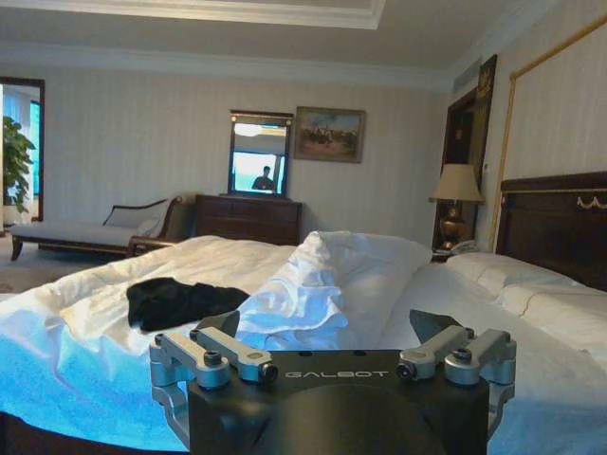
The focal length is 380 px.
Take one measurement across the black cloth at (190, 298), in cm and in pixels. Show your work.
Actual span ≈ 37.4 cm
Edge pixels: (129, 309), (241, 290)
Apparent span = √((241 - 129)² + (309 - 290)²) = 114 px
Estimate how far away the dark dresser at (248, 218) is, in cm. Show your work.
Actual span ≈ 113.1 cm
Edge pixels: (197, 215), (300, 223)
Apparent span = √((300 - 197)² + (223 - 215)²) = 103 px
Depth = focal length · actual span / apparent span = 380 · 113.1 / 103 = 417.3 cm
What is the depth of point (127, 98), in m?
4.496
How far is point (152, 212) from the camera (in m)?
4.466
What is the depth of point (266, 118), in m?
4.392
